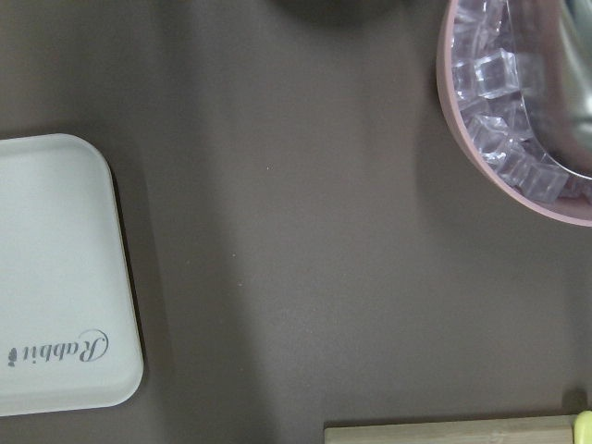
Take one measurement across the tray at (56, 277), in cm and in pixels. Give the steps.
Actual size ≈ 23.2 cm
Opposite edges: (72, 136), (72, 410)
Size in the image = 410 - 136 = 274 px
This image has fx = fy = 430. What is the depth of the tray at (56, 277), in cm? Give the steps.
Distance = focal length · actual size / size in the image = 430 · 23.2 / 274 = 36.4 cm
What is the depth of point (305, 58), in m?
0.327
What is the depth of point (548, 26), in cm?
25.1
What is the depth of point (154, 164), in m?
0.339
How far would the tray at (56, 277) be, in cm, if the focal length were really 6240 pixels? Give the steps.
Distance = focal length · actual size / size in the image = 6240 · 23.2 / 274 = 528.4 cm
